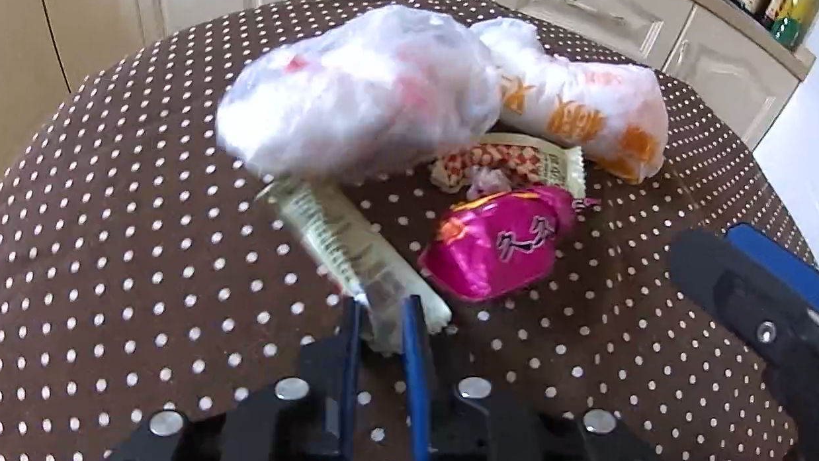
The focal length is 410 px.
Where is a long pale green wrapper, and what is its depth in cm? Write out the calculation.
Position in the image: (348, 248)
Opposite edges: (328, 277), (383, 236)
Size in the image = √((383 - 328)² + (277 - 236)²) = 69 px
Actual size ≈ 2.3 cm
Distance = focal length × actual size / size in the image = 410 × 2.3 / 69 = 13.7 cm
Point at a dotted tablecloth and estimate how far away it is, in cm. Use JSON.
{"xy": [110, 295], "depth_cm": 12.1}
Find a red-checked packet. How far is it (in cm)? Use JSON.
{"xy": [514, 159], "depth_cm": 16.9}
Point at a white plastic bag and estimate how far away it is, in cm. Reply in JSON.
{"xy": [362, 109], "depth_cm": 13.1}
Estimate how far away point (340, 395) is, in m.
0.079
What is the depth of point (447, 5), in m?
0.311
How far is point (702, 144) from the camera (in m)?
0.240
